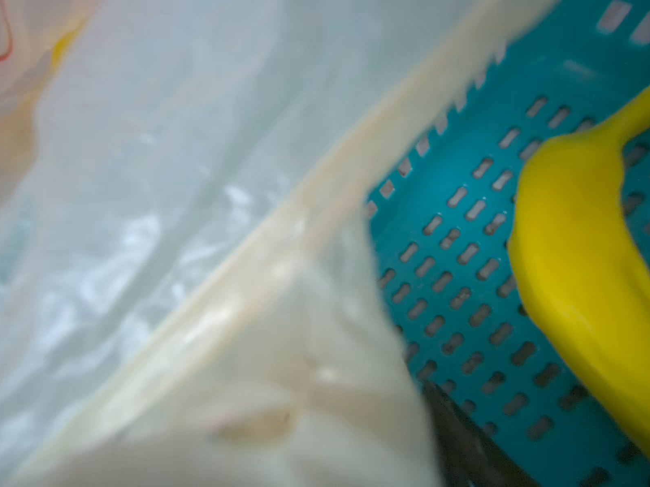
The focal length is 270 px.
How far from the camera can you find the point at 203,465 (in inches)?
3.04

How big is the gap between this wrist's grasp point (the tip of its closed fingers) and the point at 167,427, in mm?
58

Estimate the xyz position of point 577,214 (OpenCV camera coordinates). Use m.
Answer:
(0.073, -0.008, 0.084)

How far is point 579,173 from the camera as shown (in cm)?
8.7

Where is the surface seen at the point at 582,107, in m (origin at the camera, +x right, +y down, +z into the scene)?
(0.099, -0.049, 0.111)

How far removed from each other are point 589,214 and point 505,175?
3.9 centimetres

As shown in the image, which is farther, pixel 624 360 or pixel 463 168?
pixel 463 168

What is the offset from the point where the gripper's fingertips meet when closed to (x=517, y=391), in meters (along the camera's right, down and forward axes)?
(0.078, 0.002, 0.011)

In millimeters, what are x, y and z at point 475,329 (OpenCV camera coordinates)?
(60, 32, 113)

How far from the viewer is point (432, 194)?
126 mm

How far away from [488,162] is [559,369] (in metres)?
0.078

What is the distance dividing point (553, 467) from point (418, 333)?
0.187ft

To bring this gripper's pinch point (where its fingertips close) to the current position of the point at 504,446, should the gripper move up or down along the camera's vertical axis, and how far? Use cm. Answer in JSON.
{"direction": "down", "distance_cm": 2.0}

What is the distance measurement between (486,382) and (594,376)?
0.038 m

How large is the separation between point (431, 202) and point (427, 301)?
0.135ft

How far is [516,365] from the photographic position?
0.107 m

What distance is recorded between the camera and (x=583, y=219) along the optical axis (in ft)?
0.273

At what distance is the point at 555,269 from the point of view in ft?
0.270

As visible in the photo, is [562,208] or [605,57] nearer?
[562,208]

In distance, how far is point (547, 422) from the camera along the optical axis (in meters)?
0.102

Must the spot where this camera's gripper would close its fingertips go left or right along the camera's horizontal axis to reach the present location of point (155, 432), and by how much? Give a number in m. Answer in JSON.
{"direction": "left", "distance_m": 0.064}

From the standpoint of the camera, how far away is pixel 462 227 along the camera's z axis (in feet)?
0.394

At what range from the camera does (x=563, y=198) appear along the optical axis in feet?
0.283

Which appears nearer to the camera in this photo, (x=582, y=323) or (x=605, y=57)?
(x=582, y=323)
